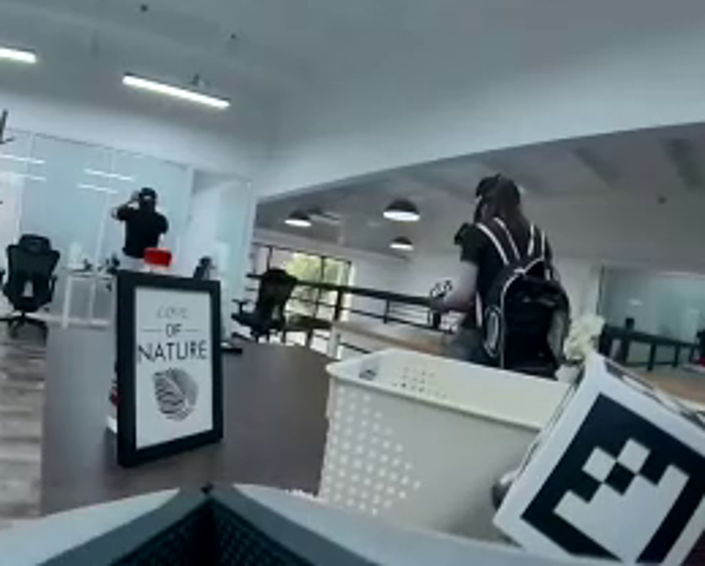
<question>what depth is the spot at pixel column 491, row 39 at
I need it in m. A rough figure will do.</question>
<answer>Maybe 3.2 m.</answer>
<question>distance from camera to the spot at pixel column 28, row 55, in m? A rough figure will do.</question>
<answer>Somewhere near 2.9 m.</answer>
<question>please estimate depth for the spot at pixel column 140, row 300
I need it in m. A rough figure will do.</question>
<answer>It's roughly 0.4 m from the lens.</answer>
